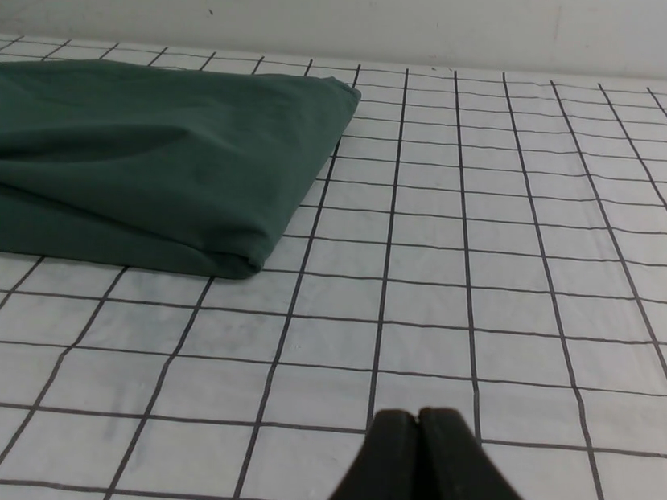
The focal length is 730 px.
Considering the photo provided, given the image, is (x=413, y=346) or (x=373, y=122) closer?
(x=413, y=346)

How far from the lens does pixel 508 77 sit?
28.47 inches

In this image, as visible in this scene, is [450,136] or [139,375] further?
[450,136]

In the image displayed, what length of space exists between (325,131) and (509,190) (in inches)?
5.41

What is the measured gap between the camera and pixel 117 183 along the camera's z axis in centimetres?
40.8

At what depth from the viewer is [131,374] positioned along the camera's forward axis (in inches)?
13.43

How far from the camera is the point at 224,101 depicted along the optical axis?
49.8 cm

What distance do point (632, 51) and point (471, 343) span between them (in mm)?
491

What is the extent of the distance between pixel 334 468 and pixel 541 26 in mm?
563

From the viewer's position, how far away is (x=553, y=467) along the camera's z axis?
29.6cm

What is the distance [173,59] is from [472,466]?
0.684 meters

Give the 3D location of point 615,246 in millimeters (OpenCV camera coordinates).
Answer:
(180, -2, 455)

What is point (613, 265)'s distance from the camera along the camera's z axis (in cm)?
43.3

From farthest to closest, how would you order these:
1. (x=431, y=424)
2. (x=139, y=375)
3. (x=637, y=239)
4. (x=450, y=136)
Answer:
(x=450, y=136)
(x=637, y=239)
(x=139, y=375)
(x=431, y=424)

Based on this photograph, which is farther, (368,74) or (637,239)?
(368,74)

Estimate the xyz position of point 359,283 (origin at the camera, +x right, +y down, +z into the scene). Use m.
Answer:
(0.014, 0.019, 0.408)

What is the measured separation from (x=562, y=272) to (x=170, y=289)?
0.736ft

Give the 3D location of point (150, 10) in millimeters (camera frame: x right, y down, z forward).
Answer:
(-179, -237, 749)

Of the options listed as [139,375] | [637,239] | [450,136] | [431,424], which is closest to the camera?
[431,424]

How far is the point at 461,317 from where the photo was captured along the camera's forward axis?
383 mm

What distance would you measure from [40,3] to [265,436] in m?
0.606

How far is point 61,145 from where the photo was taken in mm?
437

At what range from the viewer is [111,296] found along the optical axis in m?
0.391
